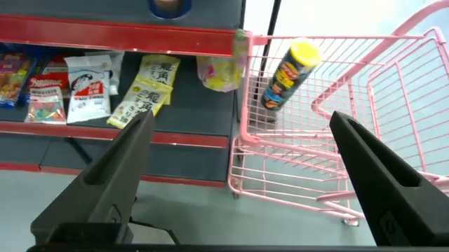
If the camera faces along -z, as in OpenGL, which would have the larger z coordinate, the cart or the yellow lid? the yellow lid
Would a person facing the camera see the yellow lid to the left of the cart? no
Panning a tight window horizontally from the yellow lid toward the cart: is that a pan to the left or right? right
